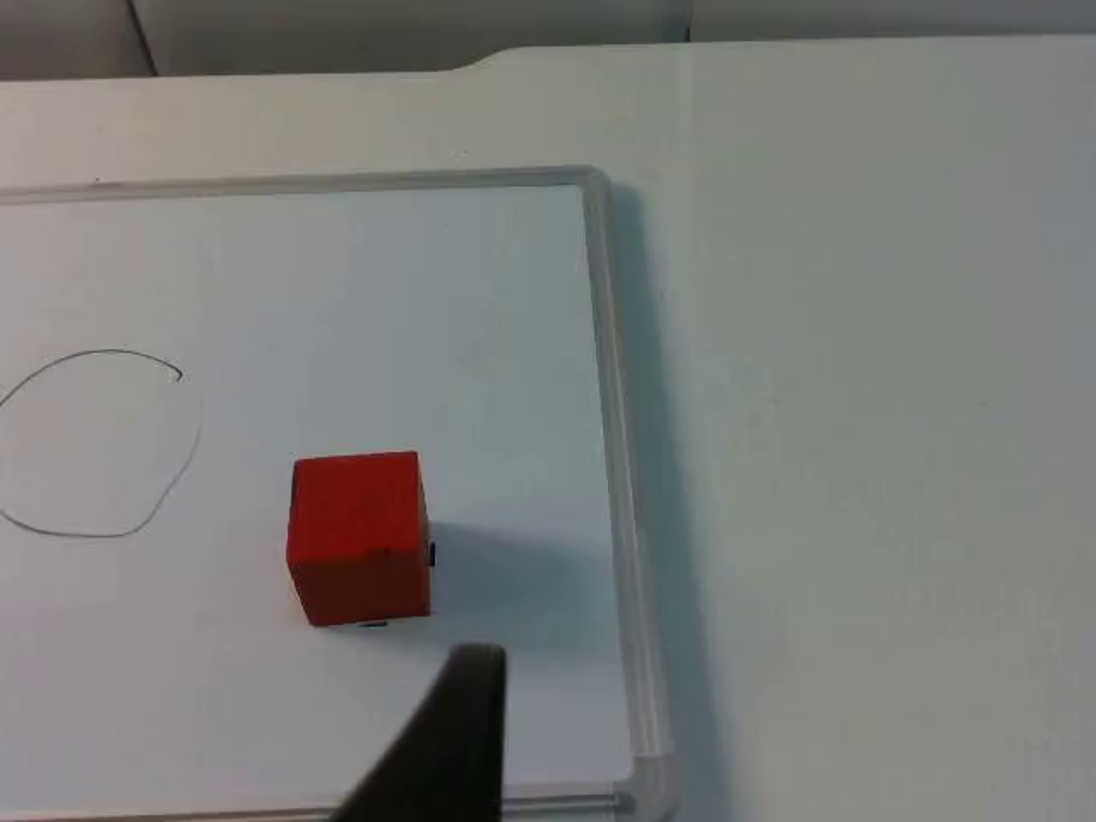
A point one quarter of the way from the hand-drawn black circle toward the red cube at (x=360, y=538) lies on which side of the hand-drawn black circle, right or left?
Right.
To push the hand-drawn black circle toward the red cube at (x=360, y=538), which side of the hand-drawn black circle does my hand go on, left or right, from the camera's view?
Left.
